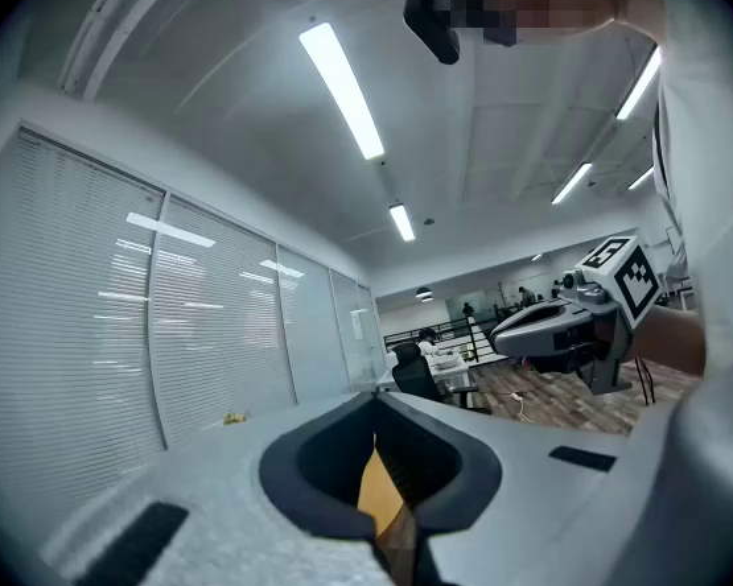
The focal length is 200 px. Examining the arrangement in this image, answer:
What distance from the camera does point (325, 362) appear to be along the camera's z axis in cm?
223.0

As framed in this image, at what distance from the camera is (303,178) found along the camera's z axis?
259.9 cm

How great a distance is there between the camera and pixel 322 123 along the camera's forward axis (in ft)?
6.224

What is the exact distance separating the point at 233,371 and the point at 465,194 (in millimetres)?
4589

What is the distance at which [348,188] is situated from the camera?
2.985 meters

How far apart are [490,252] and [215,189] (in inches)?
191.87

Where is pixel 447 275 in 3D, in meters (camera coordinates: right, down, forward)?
(1.840, -0.413, 4.348)

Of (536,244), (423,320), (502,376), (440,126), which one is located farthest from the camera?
(423,320)

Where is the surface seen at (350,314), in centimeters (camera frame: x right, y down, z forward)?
(-26.5, 36.3, 328.4)

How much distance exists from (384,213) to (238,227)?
2893 mm

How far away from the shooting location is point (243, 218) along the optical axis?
153.1 cm

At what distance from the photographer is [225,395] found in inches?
40.55

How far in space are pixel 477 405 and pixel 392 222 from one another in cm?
366.8

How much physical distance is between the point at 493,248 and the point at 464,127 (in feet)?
8.974

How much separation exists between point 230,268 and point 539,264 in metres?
6.612

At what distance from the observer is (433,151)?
8.427 feet

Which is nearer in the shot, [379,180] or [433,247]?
[379,180]

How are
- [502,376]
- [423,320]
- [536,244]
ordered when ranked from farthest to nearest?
1. [423,320]
2. [536,244]
3. [502,376]

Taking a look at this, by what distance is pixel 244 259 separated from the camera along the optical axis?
149.6cm

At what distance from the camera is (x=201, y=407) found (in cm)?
85.6

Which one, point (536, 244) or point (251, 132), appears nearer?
point (251, 132)

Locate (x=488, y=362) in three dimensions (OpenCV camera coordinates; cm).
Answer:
(266.2, 151.9, 382.1)

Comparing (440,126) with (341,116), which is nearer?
(341,116)
